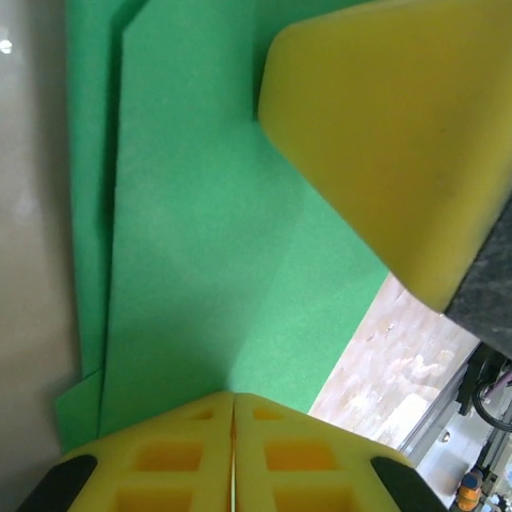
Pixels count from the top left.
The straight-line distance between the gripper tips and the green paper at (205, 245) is 44 millimetres.
